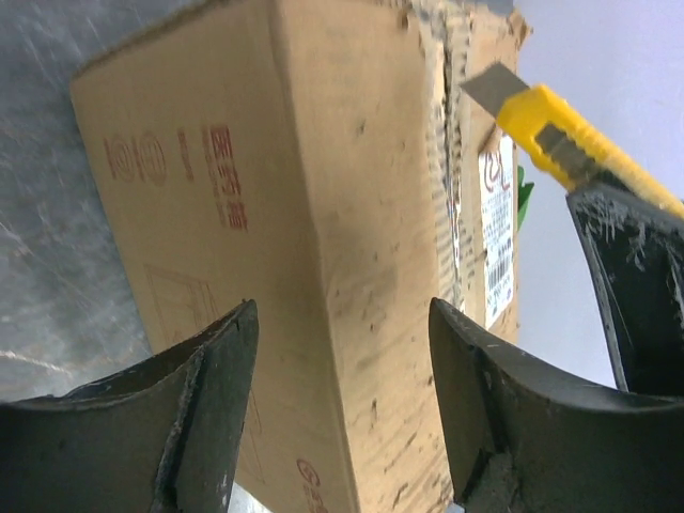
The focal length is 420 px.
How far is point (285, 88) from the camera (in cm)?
11.7
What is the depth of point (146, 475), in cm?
6.8
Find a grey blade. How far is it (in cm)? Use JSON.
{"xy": [497, 82], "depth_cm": 16.6}
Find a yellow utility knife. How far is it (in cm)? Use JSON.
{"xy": [563, 144], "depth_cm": 15.5}
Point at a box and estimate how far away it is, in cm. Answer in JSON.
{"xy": [283, 149], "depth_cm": 12.4}
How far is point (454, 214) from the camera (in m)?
0.204
